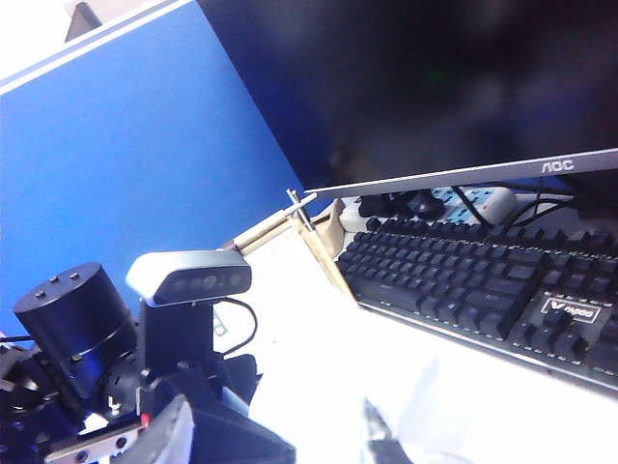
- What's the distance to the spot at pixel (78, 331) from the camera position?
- 27.8 centimeters
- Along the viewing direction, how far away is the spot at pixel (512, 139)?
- 35.7 centimeters
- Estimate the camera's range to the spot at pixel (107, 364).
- 28.7 centimeters
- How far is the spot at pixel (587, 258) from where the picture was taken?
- 37.1 centimeters
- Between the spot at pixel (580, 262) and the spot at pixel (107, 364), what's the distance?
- 37.3 centimeters
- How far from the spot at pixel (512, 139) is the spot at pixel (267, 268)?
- 30.5 centimeters
